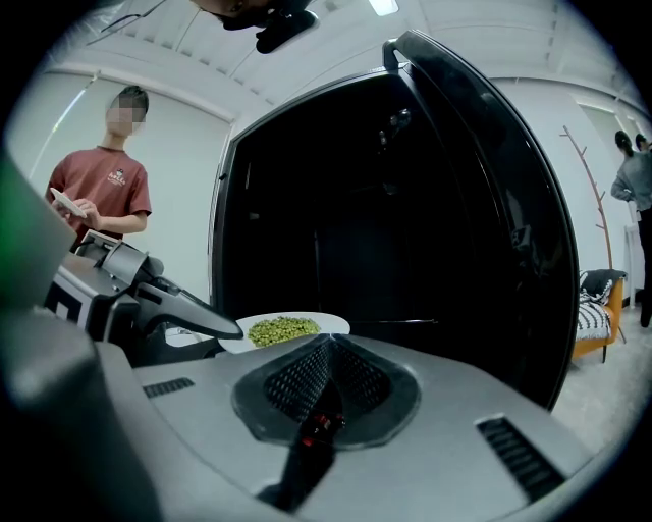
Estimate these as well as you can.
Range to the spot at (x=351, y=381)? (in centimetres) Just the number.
8.1

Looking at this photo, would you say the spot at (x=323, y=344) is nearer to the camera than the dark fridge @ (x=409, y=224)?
Yes

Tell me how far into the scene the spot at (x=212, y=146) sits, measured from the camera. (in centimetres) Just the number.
112.0

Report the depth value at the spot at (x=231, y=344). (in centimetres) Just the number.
11.8

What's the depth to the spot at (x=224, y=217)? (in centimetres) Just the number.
21.6

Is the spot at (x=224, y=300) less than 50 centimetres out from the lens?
Yes

